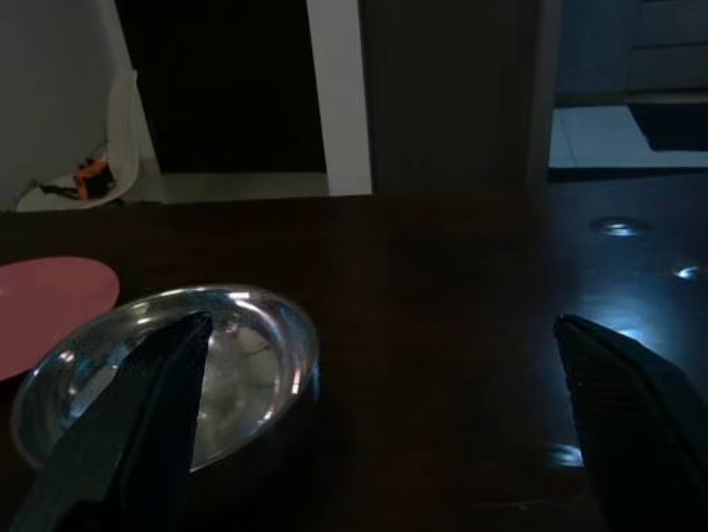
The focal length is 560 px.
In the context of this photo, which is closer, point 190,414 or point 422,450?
point 190,414

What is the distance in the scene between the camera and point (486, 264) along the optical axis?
497mm

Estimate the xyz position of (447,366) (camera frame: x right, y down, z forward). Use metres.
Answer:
(0.062, 0.066, 0.381)

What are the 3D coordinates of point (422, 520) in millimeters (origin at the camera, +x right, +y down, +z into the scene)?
(33, 124, 279)

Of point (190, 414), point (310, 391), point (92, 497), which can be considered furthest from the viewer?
point (310, 391)

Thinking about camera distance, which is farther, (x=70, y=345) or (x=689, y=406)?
(x=70, y=345)

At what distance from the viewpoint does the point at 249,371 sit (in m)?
0.316

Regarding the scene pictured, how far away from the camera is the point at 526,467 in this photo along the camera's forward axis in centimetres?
30.1

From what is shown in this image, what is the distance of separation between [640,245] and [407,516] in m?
0.342

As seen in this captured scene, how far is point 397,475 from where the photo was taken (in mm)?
304

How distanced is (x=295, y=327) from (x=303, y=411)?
60mm

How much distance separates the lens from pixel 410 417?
1.116 ft

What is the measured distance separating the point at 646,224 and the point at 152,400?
54.8 centimetres

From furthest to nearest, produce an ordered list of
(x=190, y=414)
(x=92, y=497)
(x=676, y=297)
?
(x=676, y=297) → (x=190, y=414) → (x=92, y=497)

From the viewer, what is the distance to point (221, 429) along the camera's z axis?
11.36 inches

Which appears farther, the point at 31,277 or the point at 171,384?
the point at 31,277

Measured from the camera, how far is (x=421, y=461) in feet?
1.020

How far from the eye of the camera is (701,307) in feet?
1.362

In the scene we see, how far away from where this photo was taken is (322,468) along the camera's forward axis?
1.015ft

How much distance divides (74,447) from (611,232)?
21.02 inches

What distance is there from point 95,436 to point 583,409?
78 mm

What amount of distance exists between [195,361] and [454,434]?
0.259 meters

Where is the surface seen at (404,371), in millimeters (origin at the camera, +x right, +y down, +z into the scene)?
(33, 70, 379)
